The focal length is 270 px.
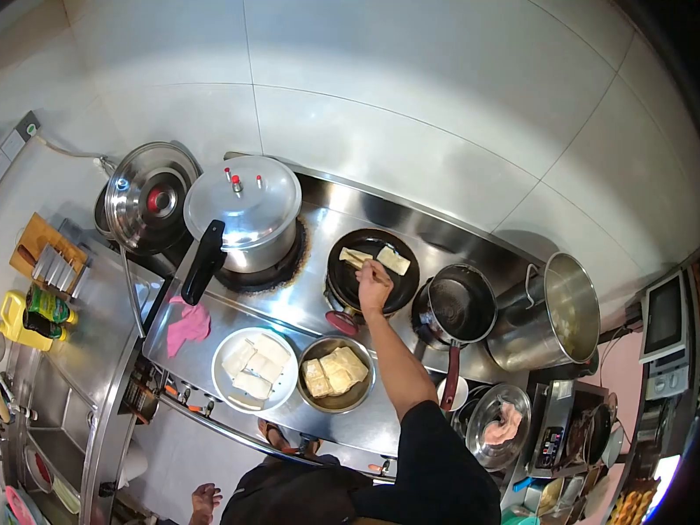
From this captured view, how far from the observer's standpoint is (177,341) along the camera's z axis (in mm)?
679

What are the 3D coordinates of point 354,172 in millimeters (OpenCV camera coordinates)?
(18, -282, 812)

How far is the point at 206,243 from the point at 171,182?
49.2 centimetres

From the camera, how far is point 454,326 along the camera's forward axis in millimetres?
782

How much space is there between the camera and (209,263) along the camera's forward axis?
0.530 m

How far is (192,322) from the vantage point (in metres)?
0.702

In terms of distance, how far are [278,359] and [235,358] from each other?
0.377 feet

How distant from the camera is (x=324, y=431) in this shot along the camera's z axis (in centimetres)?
66.5

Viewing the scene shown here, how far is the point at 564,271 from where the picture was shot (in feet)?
2.124

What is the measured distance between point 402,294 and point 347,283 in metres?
0.195

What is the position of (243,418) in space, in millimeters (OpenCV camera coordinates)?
(-565, 869, 1218)

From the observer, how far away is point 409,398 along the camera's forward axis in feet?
1.388

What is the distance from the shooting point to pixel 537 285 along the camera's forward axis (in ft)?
1.911

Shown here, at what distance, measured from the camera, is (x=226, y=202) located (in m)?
0.590

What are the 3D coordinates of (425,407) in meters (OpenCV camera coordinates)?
(0.133, 0.239, 0.391)

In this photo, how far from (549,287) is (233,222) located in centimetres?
88.1

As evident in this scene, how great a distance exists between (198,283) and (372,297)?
391 mm

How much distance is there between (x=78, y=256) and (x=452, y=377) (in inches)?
51.35
